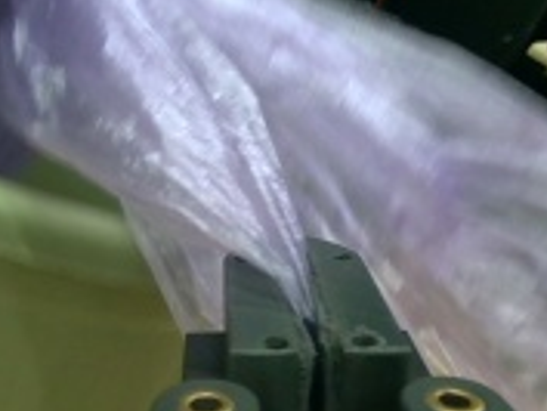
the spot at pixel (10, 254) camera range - 5.1 inches
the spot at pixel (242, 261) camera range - 4.0 inches
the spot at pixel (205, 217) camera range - 4.3 inches
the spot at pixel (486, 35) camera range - 66.1 inches
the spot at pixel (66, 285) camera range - 5.6 inches
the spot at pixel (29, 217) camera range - 5.1 inches
